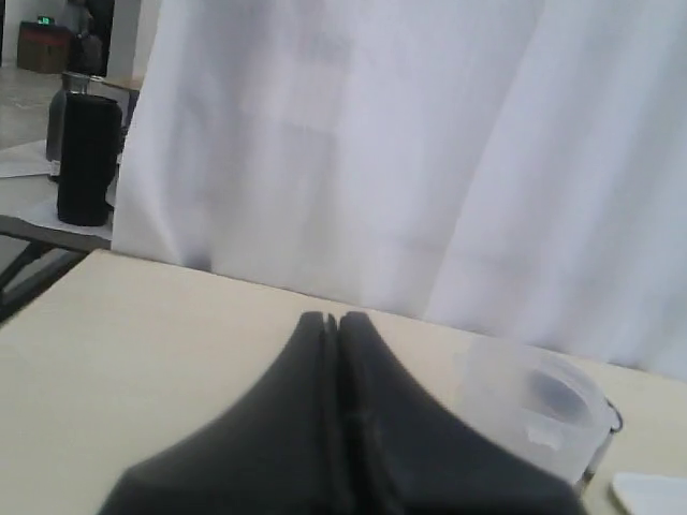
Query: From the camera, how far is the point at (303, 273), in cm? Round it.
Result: about 69 centimeters
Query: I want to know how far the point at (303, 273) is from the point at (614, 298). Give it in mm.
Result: about 421 millimeters
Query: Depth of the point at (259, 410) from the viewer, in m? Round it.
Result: about 0.07 meters
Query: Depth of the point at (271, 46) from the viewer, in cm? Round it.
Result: about 58 centimeters
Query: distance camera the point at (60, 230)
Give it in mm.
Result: about 729 millimeters
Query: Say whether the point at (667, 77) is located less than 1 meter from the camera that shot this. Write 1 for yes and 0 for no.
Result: 1
